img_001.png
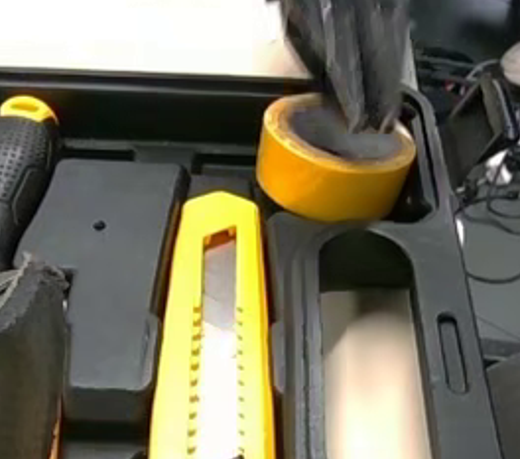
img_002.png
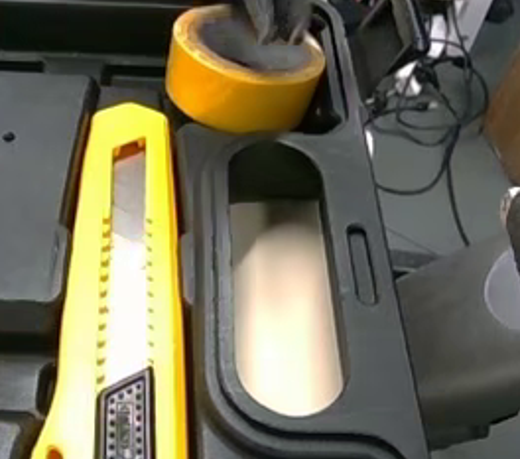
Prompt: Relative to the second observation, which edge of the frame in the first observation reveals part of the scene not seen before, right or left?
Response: Left.

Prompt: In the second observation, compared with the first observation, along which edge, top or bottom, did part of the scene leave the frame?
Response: Top.

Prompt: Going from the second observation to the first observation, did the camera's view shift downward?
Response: No.

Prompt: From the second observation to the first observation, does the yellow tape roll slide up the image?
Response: No.

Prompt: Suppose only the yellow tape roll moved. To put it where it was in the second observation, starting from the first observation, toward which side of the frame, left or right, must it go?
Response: Left.

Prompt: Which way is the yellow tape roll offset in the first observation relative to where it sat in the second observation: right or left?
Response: Right.

